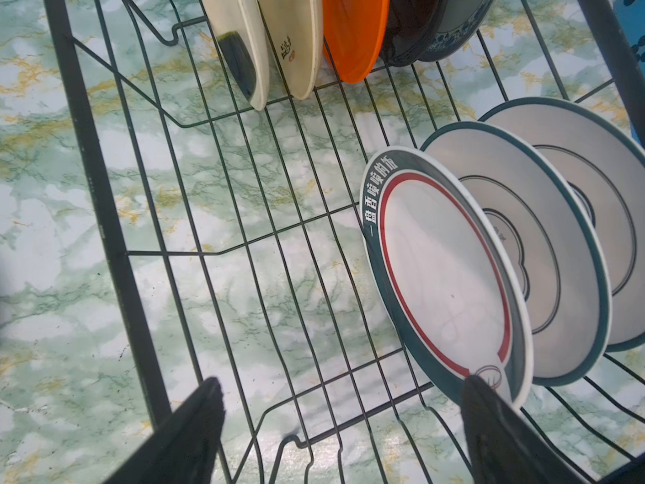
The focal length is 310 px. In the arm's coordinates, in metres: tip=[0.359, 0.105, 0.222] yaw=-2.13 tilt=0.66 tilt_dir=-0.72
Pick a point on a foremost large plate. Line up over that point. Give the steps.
Foremost large plate: pixel (525, 197)
Going straight down, the gripper lands at: (309, 317)
Offset right in the image ≈ 0.121 m
Offset up in the image ≈ 0.079 m
Image right, in the arm's axes = (cos(yaw), sin(yaw)) = (cos(-2.13), sin(-2.13)) = (-0.531, -0.848)
Image up, in the arm's axes = (-sin(yaw), cos(yaw)) = (0.848, -0.531)
Move = offset right × image right + offset up × image up = 0.121 × (-0.531, -0.848) + 0.079 × (0.848, -0.531) = (0.003, -0.145) m
Goal = tip + move = (0.359, 0.105) + (0.003, -0.145) = (0.362, -0.040) m
Length of the move = √(0.003² + (-0.145)²) = 0.145 m
Lined up already (within 0.02 m)? 0.145 ≥ 0.02, so no
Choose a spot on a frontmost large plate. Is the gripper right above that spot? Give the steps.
Frontmost large plate: pixel (443, 273)
Going straight down, the gripper lands at: (309, 317)
Offset right in the image ≈ 0.086 m
Offset up in the image ≈ 0.038 m
Image right, in the arm's axes = (cos(yaw), sin(yaw)) = (cos(-2.13), sin(-2.13)) = (-0.531, -0.848)
Image up, in the arm's axes = (-sin(yaw), cos(yaw)) = (0.848, -0.531)
Move = offset right × image right + offset up × image up = 0.086 × (-0.531, -0.848) + 0.038 × (0.848, -0.531) = (-0.013, -0.093) m
Goal = tip + move = (0.359, 0.105) + (-0.013, -0.093) = (0.346, 0.012) m
Length of the move = √((-0.013)² + (-0.093)²) = 0.094 m
Lined up (within 0.02 m)? 0.094 ≥ 0.02, so no
